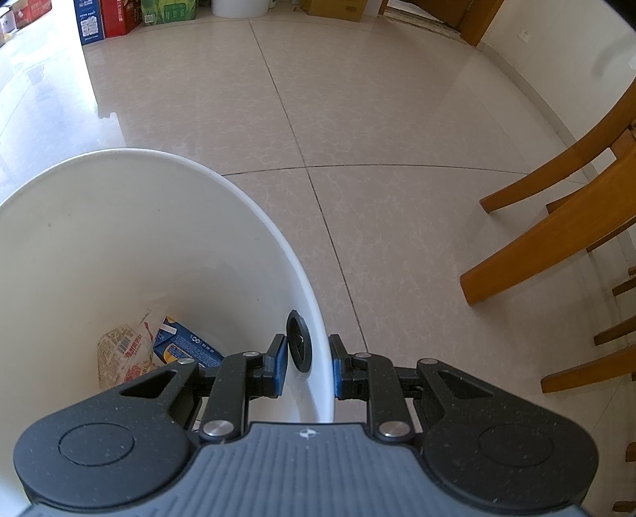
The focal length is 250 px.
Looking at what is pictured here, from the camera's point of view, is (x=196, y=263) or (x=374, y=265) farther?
(x=374, y=265)

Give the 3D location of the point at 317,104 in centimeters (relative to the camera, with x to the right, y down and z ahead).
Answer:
(0.1, -41.7, 60.7)

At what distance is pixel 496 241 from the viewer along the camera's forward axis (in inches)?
23.45

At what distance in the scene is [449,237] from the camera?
56.1cm

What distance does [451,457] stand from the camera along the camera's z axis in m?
0.041

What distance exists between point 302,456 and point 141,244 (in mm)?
201

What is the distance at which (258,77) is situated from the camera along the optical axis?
609 millimetres

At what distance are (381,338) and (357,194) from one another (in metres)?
0.302

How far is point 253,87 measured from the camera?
587mm

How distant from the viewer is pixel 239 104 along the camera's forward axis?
0.551 m

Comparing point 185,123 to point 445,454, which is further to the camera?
point 185,123

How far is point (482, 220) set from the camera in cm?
61.0

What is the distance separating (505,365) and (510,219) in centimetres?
45.4

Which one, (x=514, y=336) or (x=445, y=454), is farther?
(x=514, y=336)

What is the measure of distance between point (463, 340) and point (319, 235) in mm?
389

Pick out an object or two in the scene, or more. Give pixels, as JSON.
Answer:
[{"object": "crumpled printed wrapper", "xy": [121, 351]}, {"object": "blue carton", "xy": [185, 346]}, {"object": "small black round fitting", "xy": [298, 346]}]

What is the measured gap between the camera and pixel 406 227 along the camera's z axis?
54.3cm

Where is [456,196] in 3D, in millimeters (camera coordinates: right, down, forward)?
(380, -170, 619)
